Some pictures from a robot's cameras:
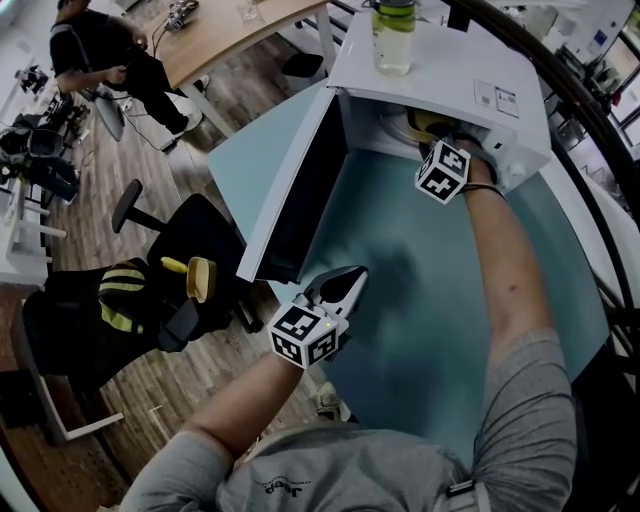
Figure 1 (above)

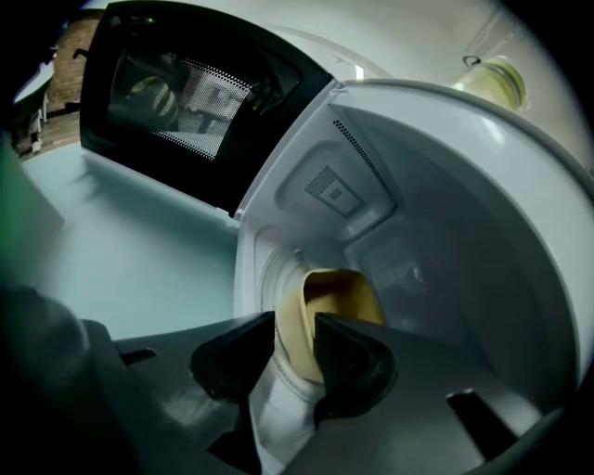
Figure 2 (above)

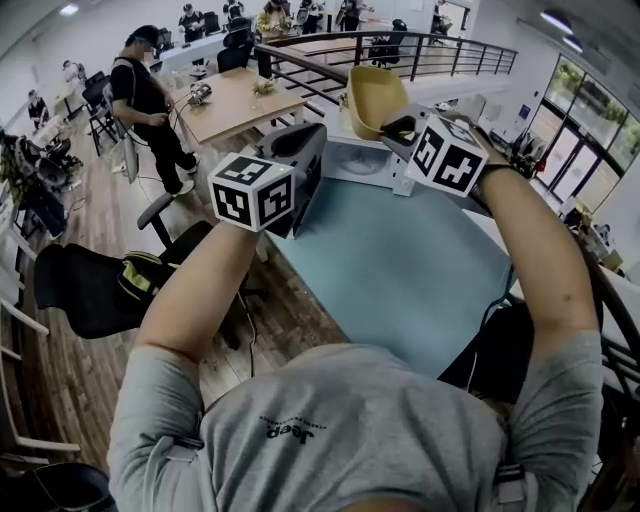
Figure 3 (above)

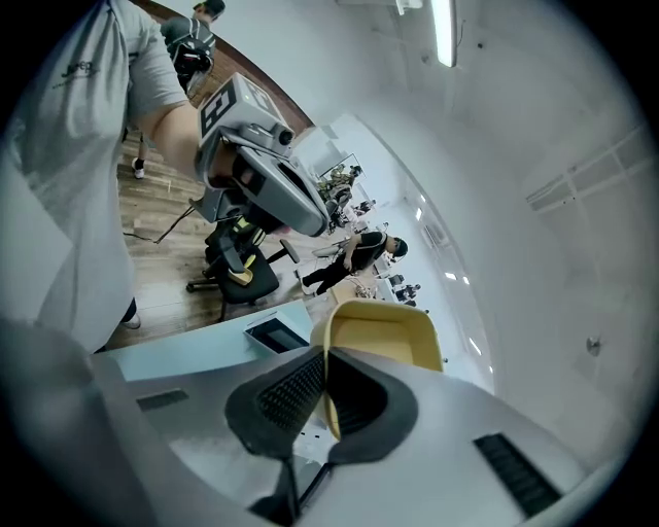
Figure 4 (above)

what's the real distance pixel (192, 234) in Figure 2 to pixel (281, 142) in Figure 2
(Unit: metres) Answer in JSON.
{"estimate_m": 0.18}
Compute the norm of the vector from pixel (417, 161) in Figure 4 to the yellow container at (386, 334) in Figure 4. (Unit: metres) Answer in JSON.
{"estimate_m": 2.45}
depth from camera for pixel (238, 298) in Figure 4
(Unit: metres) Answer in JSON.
{"estimate_m": 0.95}
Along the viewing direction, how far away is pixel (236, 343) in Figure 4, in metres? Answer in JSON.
{"estimate_m": 0.55}
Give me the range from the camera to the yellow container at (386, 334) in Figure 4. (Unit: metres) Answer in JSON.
{"estimate_m": 0.17}
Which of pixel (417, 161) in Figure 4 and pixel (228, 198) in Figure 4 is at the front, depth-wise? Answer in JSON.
{"estimate": "pixel (228, 198) in Figure 4"}
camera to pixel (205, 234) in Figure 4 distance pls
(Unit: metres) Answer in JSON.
{"estimate_m": 1.31}
